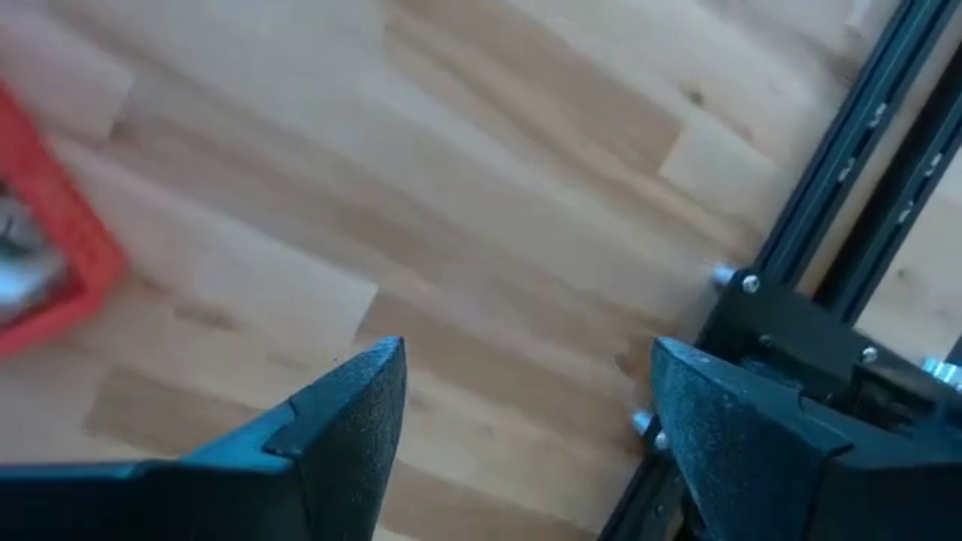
How far must the jaws travel forward to reach the level of the red basket at (35, 175)? In millimeters, please. Answer in a sentence. The red basket at (35, 175) lies ahead of the gripper tips, along the gripper axis, by 102 mm.
left/right distance from the fingertips to the red basket at (35, 175)
In millimeters, please. Answer in a sentence. Relative to the jaws, the side-to-side position of the red basket at (35, 175) is 194 mm to the left.
which way in the cam pic up or down so the jaws face the red basket at (35, 175)
Answer in a sentence. Judging by the wrist camera, the tool tip reaches alignment with the red basket at (35, 175) by moving up.
